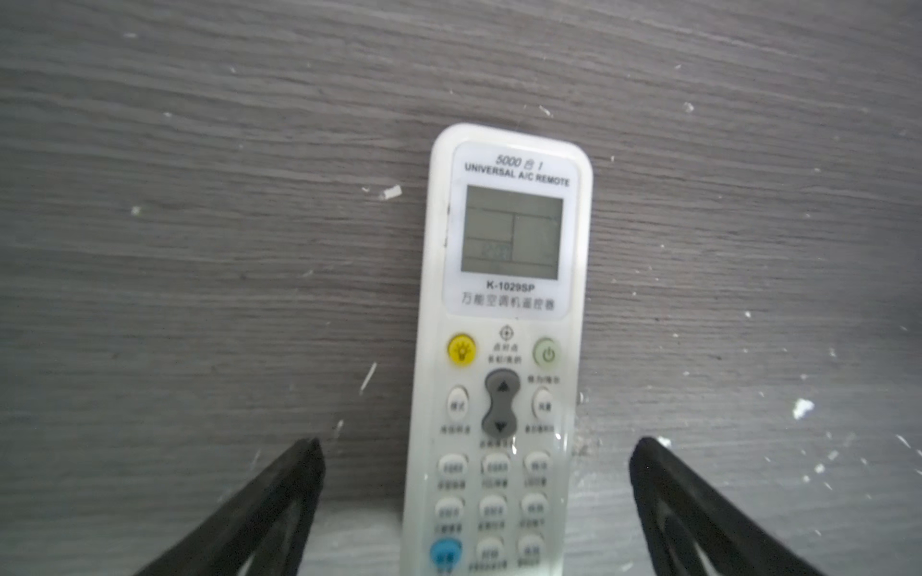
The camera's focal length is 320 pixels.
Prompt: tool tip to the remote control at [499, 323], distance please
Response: 3.9 cm.

